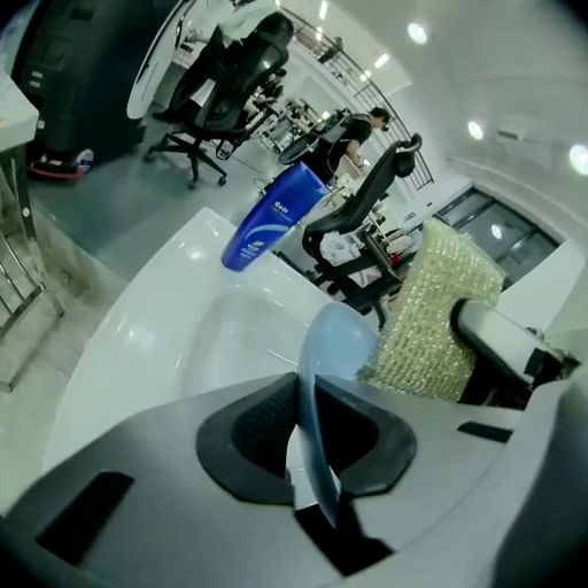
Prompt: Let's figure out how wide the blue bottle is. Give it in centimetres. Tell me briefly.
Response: Around 5.2 centimetres across.

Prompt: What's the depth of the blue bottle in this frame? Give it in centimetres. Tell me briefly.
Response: Close to 19.7 centimetres.

